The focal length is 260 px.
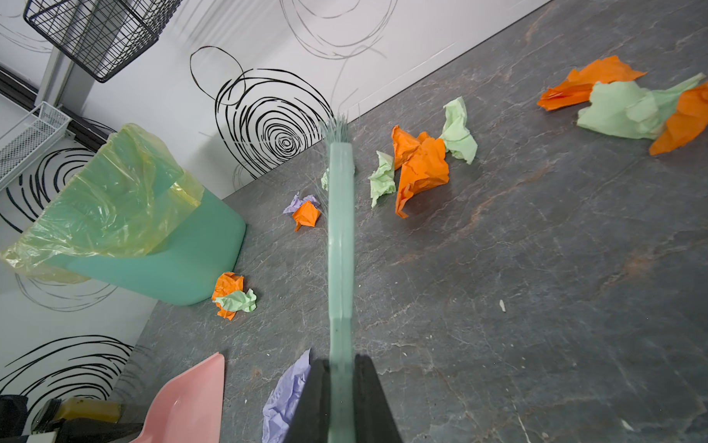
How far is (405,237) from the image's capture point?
30.4 centimetres

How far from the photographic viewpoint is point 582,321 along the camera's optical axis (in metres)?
0.18

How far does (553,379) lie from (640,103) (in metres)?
0.20

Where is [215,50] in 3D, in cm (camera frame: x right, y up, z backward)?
(-27.8, 31.9, -50.5)

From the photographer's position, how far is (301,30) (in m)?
0.47

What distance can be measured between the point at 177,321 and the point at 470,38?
0.75 meters

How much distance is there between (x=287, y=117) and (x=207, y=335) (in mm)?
453

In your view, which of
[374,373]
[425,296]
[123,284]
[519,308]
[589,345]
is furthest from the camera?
[123,284]

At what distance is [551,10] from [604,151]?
250 mm

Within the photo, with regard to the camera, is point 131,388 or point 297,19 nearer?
point 297,19

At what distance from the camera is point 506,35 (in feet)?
1.28

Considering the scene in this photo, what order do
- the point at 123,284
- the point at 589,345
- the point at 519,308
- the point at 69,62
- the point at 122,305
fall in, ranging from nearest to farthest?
the point at 589,345
the point at 519,308
the point at 123,284
the point at 69,62
the point at 122,305

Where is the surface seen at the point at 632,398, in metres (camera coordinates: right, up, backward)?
(0.156, -0.093, -0.155)

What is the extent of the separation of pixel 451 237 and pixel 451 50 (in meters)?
0.36

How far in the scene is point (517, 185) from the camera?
0.26 meters

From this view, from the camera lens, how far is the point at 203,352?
413mm

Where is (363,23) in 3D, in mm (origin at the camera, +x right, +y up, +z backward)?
(14, 318, -449)

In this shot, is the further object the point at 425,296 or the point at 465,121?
the point at 465,121

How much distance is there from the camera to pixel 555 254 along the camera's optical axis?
21.3cm

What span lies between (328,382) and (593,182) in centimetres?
26.1

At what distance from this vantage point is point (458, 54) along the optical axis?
1.530ft

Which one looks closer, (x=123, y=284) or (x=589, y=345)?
(x=589, y=345)

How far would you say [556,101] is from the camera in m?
0.27
